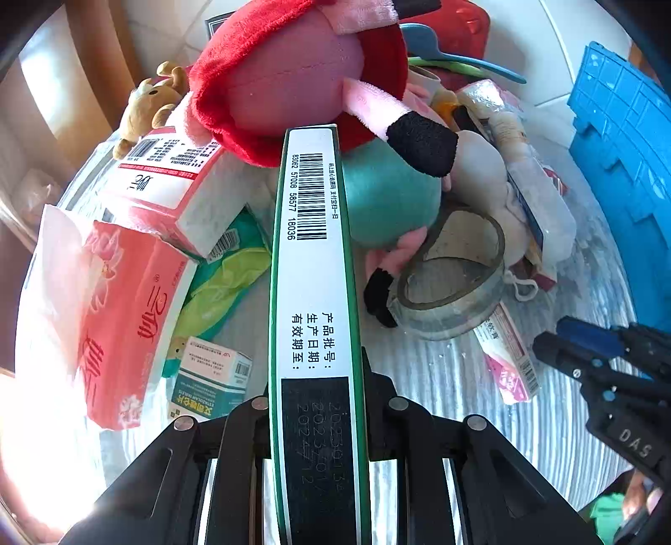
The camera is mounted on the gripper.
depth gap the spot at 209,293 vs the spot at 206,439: 14 cm
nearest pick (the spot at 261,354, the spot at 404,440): the spot at 404,440
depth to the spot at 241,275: 22 cm
